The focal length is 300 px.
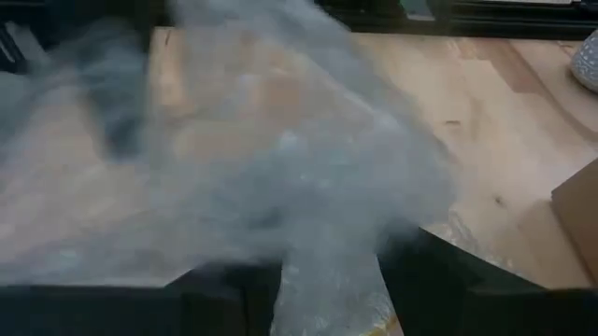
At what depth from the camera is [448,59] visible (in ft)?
1.227

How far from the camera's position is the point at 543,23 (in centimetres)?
43.2

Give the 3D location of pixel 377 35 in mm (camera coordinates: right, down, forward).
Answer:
(98, -171, 389)

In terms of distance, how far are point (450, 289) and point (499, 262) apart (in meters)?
0.194

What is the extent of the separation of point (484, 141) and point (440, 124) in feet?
0.142

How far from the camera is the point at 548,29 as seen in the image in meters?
0.433

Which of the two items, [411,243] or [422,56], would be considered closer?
[411,243]

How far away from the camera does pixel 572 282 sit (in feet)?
0.693

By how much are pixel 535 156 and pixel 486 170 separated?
6.1 cm

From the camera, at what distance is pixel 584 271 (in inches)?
8.53

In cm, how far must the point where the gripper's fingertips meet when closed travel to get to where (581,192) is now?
24.1

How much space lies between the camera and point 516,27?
42.4 centimetres

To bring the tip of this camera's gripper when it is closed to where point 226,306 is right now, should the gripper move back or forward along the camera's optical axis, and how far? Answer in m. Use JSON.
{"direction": "back", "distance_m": 0.062}

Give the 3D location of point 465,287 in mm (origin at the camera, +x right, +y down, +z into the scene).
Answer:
(32, 23, 58)

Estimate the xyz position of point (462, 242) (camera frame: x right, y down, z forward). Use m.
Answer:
(0.118, 0.054, 0.221)

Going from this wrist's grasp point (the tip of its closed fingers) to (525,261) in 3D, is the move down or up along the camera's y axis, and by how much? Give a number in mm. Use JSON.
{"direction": "down", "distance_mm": 49}

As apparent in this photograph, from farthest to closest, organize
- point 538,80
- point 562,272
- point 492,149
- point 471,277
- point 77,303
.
1. point 538,80
2. point 492,149
3. point 562,272
4. point 471,277
5. point 77,303

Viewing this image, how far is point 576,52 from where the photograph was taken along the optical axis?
1.229ft

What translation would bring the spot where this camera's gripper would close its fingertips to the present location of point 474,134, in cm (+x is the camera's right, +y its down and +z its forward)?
(15.8, -5.2, 18.5)

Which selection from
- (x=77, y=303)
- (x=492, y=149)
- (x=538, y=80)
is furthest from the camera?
(x=538, y=80)

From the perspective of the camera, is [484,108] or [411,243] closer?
[411,243]

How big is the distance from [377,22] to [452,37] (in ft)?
0.362

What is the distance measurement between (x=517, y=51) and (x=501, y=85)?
94 millimetres

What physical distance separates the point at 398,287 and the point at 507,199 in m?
0.220

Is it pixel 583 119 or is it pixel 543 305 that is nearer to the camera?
pixel 543 305

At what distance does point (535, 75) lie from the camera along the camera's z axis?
0.369m

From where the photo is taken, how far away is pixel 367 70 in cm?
34.0
